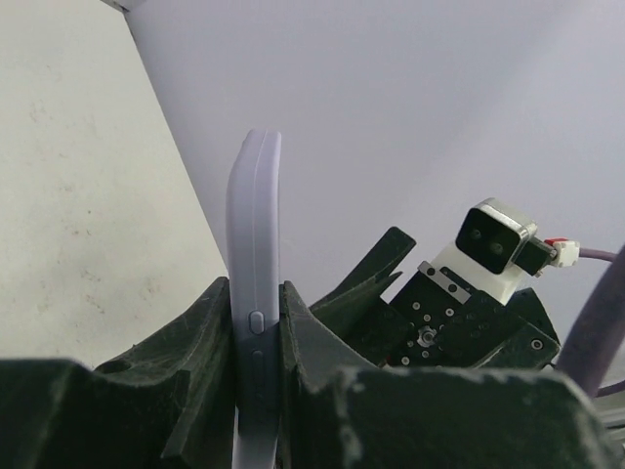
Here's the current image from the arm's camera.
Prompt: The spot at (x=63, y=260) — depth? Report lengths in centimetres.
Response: The spot at (x=63, y=260) appears at a camera distance of 42.6 cm.

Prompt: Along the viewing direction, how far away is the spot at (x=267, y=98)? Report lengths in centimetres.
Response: The range from the camera to the spot at (x=267, y=98) is 80.6 cm.

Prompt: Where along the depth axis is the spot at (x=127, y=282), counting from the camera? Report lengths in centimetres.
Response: The z-distance from the camera to the spot at (x=127, y=282) is 51.4 cm.

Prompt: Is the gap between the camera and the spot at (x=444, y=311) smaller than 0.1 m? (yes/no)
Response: No

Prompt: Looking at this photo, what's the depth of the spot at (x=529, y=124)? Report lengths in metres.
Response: The spot at (x=529, y=124) has a depth from the camera of 0.774 m.

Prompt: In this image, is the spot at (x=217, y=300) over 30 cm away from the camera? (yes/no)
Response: No

